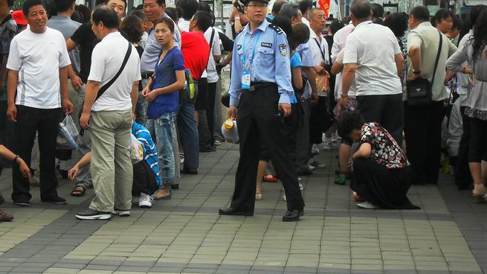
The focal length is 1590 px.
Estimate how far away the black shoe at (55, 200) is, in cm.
1304.9
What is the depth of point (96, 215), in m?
12.163
